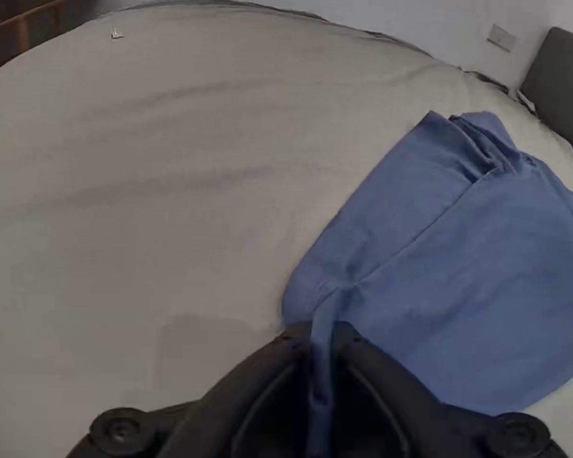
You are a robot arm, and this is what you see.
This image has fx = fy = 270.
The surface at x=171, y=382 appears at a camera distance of 11.8 cm.
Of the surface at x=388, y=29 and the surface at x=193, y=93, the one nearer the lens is the surface at x=193, y=93.
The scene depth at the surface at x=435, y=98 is 47.4 cm.
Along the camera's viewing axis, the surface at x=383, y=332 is 14.5 cm out.
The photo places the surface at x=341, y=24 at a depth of 95.8 cm.
